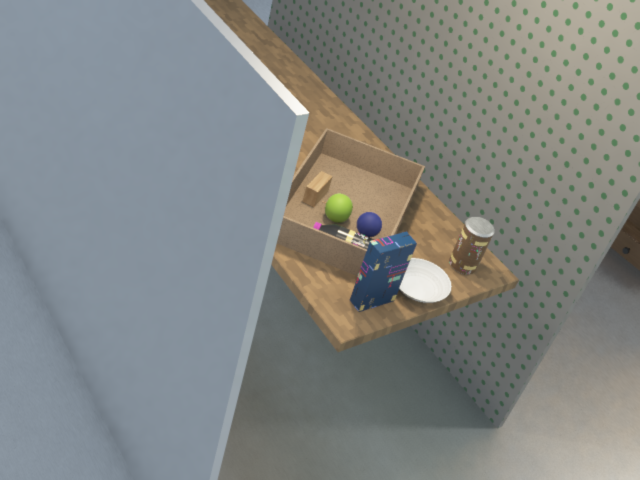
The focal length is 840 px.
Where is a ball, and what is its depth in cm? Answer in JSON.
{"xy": [369, 224], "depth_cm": 181.9}
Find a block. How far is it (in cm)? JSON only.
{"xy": [317, 189], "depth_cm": 191.5}
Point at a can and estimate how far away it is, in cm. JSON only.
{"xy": [471, 245], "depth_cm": 182.8}
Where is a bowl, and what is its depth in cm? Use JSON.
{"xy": [425, 282], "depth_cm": 183.1}
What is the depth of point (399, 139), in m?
2.61
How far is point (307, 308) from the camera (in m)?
1.73
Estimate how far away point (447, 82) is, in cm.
237.4
